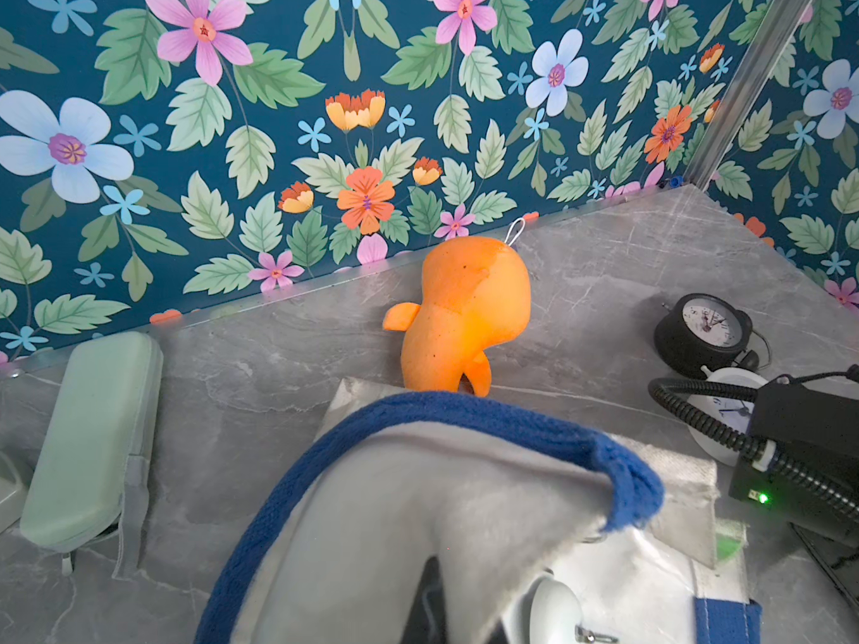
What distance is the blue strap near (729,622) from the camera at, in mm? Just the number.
317
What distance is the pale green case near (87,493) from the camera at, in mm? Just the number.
324
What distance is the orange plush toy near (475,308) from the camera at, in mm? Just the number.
407
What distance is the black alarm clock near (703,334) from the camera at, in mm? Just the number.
460
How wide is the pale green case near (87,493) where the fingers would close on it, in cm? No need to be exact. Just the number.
9
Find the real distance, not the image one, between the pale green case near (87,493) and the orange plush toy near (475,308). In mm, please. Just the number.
340
